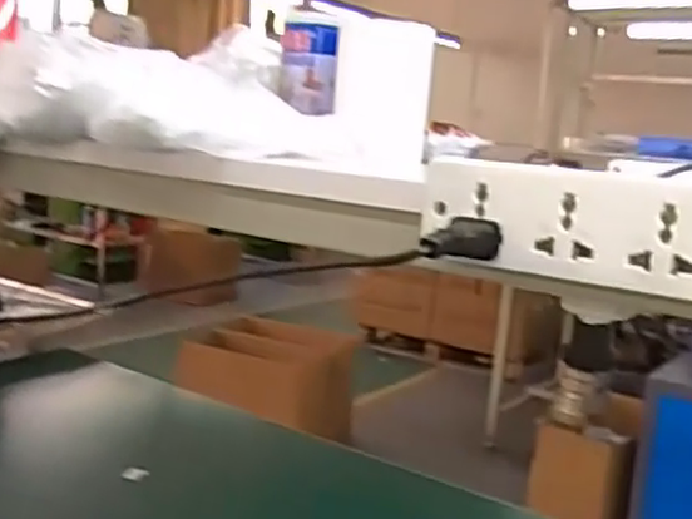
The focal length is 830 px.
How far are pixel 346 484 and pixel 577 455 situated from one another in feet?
3.187

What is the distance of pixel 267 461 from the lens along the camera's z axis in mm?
1838

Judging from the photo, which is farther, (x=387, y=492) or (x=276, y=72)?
(x=387, y=492)

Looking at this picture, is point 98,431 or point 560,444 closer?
point 98,431

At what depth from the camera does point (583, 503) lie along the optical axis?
8.094 feet

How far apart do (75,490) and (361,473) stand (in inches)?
23.84

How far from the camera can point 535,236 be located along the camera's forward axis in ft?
1.305

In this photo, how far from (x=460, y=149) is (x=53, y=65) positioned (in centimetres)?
35.3

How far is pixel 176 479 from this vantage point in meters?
1.766

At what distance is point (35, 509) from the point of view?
1547mm

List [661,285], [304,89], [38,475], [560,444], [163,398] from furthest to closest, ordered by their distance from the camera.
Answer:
[560,444], [163,398], [38,475], [304,89], [661,285]

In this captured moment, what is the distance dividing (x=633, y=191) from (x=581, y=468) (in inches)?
90.63

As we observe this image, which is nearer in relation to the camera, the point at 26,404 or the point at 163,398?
the point at 26,404

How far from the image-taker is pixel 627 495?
243.6cm

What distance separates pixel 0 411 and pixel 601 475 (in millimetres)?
1713

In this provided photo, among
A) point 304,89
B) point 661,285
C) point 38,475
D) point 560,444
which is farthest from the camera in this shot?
point 560,444

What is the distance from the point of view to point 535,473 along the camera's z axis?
2.596 meters

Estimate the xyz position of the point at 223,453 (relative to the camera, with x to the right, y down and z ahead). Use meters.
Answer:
(-0.269, 0.426, 1.815)

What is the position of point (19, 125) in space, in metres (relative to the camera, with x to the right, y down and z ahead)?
(-0.235, -0.096, 0.596)

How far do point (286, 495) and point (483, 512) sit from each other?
43.1 cm

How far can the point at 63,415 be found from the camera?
162.0 cm

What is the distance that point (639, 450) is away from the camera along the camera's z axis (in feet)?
7.984

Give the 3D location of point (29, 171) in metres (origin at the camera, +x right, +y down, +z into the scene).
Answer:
(-0.279, -0.078, 0.730)
